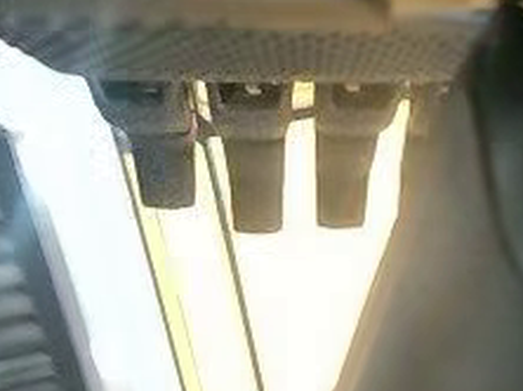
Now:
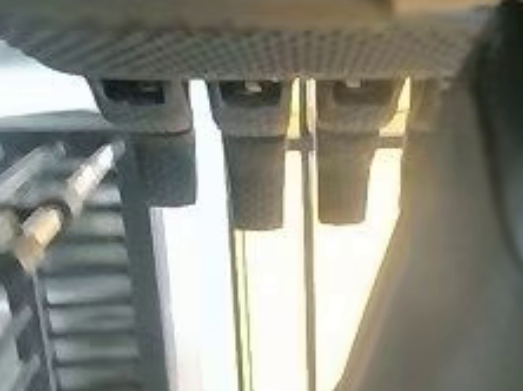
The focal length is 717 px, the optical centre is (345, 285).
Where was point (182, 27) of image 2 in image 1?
on the gripper
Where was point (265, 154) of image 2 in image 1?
on the gripper
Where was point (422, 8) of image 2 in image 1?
on the gripper
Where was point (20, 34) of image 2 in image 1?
on the gripper
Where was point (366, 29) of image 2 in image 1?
on the gripper
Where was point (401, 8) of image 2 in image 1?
on the gripper
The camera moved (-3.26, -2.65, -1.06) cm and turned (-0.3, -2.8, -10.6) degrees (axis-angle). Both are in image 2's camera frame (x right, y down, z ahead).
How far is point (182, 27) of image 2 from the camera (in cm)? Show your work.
In image 1: it moves with the camera, so can't triangulate
Estimated depth ≈ 6.9 cm
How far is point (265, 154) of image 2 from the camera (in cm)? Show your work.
In image 1: it moves with the camera, so can't triangulate
Estimated depth ≈ 15.2 cm
